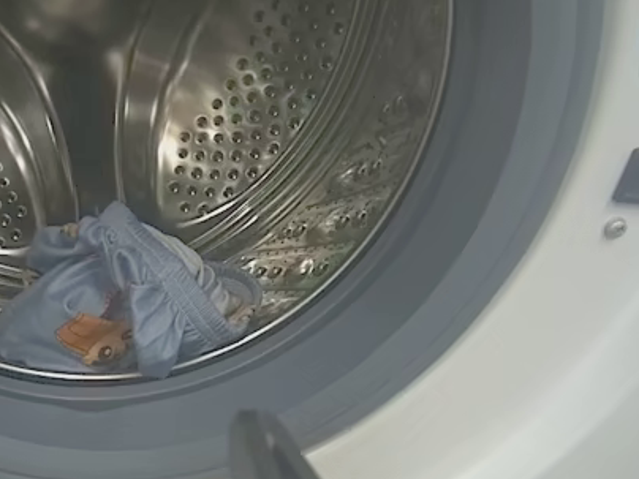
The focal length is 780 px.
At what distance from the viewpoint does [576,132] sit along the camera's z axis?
1.031ft

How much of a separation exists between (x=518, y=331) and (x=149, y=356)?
160mm

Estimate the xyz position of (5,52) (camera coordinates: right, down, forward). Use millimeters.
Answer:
(-216, -134, 518)

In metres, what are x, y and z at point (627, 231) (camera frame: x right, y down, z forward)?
(0.117, -0.002, 0.345)

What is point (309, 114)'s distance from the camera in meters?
0.626

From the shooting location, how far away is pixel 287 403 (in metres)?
0.343

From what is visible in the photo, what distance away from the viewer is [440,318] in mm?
335

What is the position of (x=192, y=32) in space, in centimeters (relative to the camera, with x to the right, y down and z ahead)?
(-9.0, -14.9, 56.4)

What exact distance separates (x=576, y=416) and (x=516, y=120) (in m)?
0.144

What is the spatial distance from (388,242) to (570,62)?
0.345ft

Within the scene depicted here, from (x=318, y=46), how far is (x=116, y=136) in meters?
0.163

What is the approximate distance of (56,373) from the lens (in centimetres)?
35.3

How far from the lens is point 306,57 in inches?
23.68

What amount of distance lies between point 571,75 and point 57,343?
237 millimetres

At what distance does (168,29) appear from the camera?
0.557 m

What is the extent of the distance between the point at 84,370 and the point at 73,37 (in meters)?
0.281

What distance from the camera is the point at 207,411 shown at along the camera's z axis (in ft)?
1.148

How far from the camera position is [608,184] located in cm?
33.2
